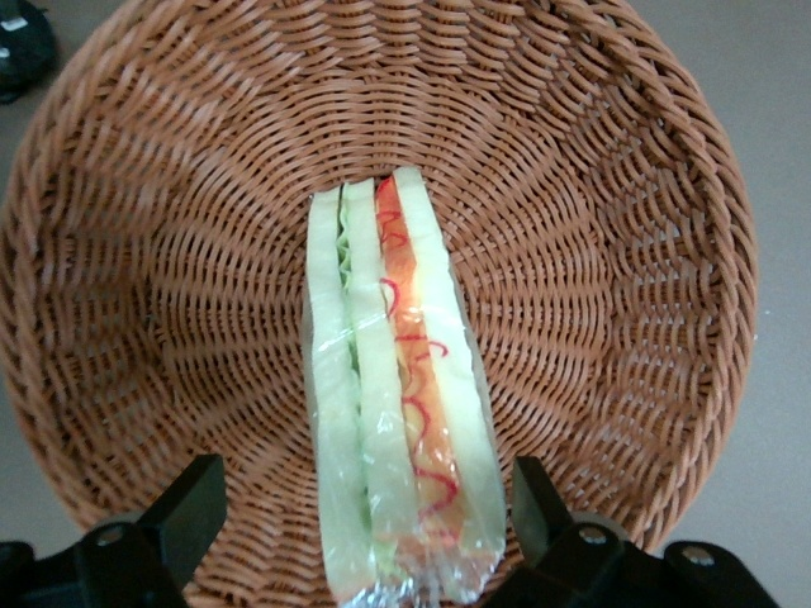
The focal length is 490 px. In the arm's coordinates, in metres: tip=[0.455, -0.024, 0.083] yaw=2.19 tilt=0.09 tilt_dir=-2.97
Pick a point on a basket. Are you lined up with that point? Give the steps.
Basket: pixel (573, 155)
Spot straight below the gripper: (372, 468)
Error right in the picture: about 0.092 m
Error up in the picture: about 0.116 m
Picture right, in the arm's axes = (cos(yaw), sin(yaw)) = (cos(2.19), sin(2.19)) = (-0.580, 0.814)
Picture up, in the arm's axes = (-sin(yaw), cos(yaw)) = (-0.814, -0.580)
Move = error right * picture right + error up * picture up = 0.092 * (-0.580, 0.814) + 0.116 * (-0.814, -0.580) = (-0.148, 0.008) m
Goal = tip + move = (0.455, -0.024) + (-0.148, 0.008) = (0.307, -0.016) m
Length of the move = sqrt((-0.148)^2 + 0.008^2) = 0.148 m
Lined up (within 0.02 m)? 0.148 >= 0.02, so no
